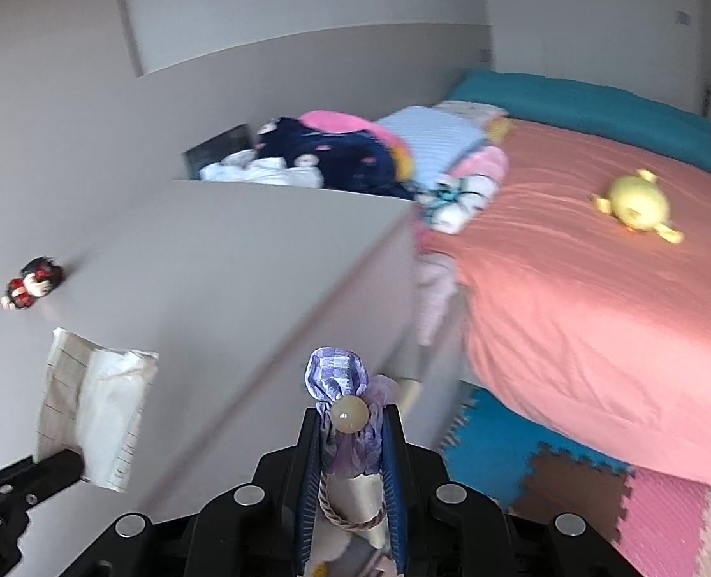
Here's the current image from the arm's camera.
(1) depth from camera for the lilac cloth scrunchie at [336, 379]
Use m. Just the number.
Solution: 0.118
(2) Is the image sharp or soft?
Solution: Somewhat soft and blurry
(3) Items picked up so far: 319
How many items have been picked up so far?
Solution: So far, 319 items have been picked up.
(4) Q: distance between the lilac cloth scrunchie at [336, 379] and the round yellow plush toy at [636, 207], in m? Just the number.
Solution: 1.038
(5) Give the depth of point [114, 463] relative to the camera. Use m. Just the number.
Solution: 0.153
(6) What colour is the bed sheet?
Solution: The bed sheet is coral pink.
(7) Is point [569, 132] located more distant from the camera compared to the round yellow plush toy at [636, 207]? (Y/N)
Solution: Y
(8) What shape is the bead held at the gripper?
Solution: Round, like a ball
